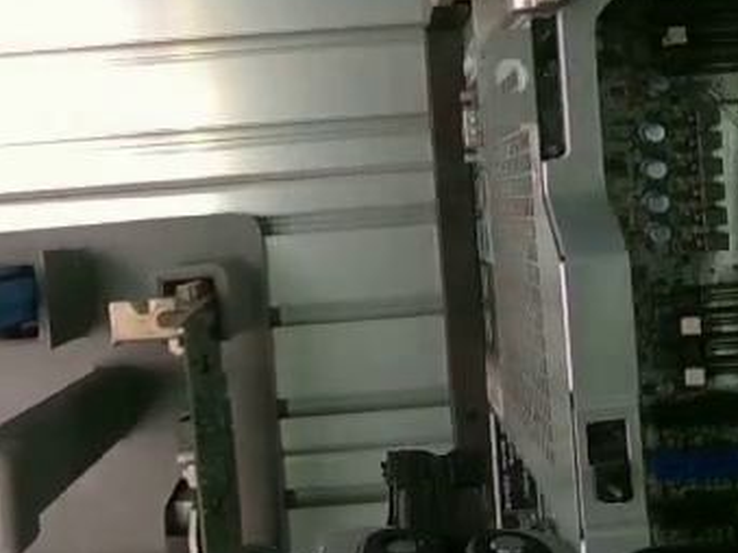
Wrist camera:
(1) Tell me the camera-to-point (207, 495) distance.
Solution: 30.6 centimeters.
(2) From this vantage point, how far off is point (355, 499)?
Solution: 38.2 centimeters.
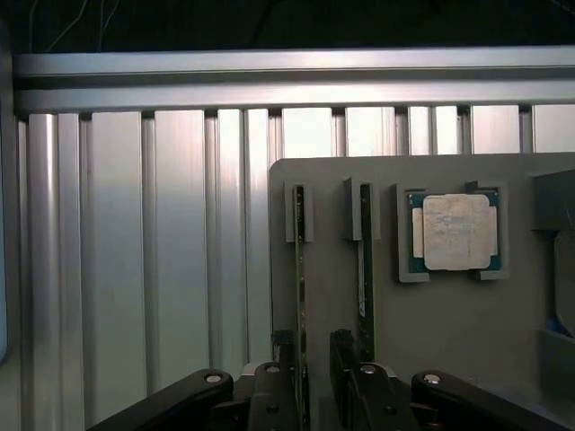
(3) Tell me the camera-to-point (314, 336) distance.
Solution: 21.3 centimeters.
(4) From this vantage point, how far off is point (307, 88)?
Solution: 22.4 centimeters.
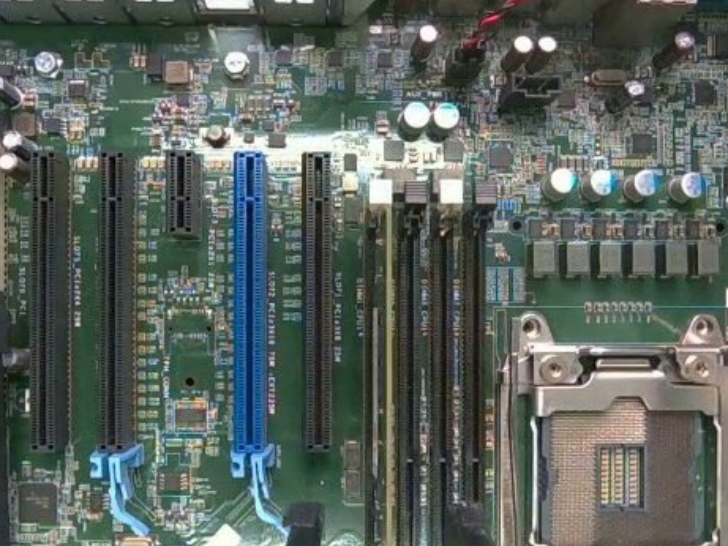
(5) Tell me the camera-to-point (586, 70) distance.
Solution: 20.7 centimeters.
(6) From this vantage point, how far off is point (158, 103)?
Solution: 19.7 centimeters.
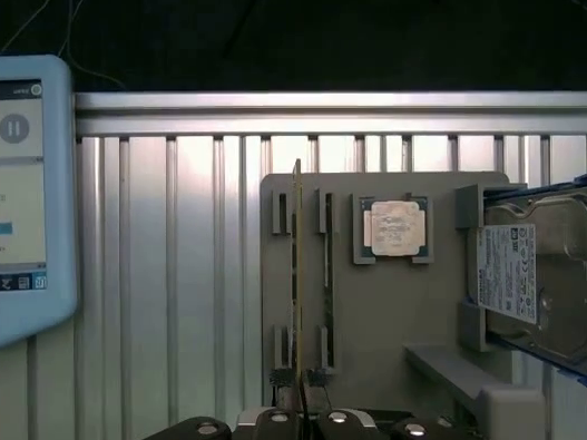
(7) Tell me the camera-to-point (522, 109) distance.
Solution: 39.0 centimeters.
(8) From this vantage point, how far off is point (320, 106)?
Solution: 37.7 centimeters.
